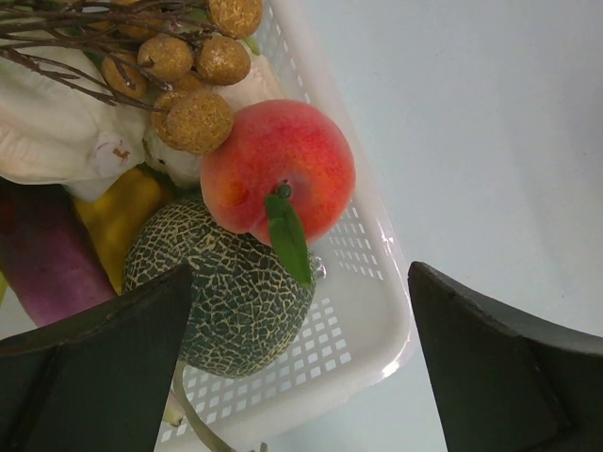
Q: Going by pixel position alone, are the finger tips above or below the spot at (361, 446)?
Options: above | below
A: above
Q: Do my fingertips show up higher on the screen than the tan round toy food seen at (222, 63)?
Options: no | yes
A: no
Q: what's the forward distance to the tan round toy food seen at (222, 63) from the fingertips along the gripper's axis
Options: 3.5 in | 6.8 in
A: 3.5 in
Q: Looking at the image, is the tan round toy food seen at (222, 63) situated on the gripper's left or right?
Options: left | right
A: left
